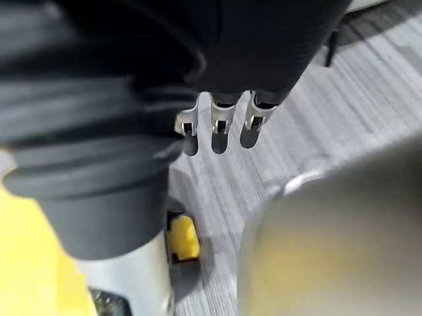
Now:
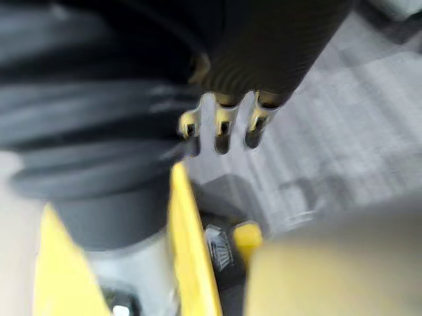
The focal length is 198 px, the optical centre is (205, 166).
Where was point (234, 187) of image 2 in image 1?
[183, 178]
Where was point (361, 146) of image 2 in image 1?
[289, 141]
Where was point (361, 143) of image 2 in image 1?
[289, 138]
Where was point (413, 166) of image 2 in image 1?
[329, 159]
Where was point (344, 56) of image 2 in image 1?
hidden
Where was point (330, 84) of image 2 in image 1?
hidden
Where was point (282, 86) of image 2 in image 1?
on the gripper
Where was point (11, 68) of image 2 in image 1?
on the gripper
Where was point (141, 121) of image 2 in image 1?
on the gripper
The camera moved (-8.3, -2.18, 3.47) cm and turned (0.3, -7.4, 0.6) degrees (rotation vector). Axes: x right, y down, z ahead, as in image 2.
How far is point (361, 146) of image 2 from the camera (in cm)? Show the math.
Same point in image 1: (289, 141)
Lens distortion: small
With the camera's turn undone = (289, 141) rotated by (-0.3, 7.4, -0.6) degrees = (321, 139)
Parallax in x = 321 - 361 = -40 px
Pixels from centre = 321 - 205 = 116 px
Depth = (focal length × move right - pixels from centre × move ahead) / parallax = (198 × (-8.3) - 116 × 3.47) / (-40) = (-1643.4 - 402.52) / (-40) = -2045.92 / (-40) = 51.1 cm
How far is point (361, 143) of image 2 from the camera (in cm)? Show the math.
Same point in image 1: (289, 138)
Lens distortion: small
With the camera's turn undone = (289, 138) rotated by (-0.3, 7.4, -0.6) degrees = (321, 136)
Parallax in x = 321 - 361 = -40 px
Pixels from centre = 321 - 205 = 116 px
Depth = (focal length × move right - pixels from centre × move ahead) / parallax = (198 × (-8.3) - 116 × 3.47) / (-40) = (-1643.4 - 402.52) / (-40) = -2045.92 / (-40) = 51.1 cm
